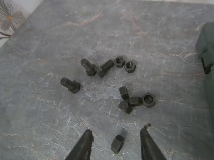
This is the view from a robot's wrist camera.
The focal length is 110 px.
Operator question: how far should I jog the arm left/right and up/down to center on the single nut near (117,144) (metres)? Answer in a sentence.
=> Move 0.006 metres to the right and 0.072 metres down to align with the single nut near (117,144).
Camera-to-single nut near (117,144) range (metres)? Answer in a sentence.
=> The single nut near (117,144) sits about 0.161 metres away.
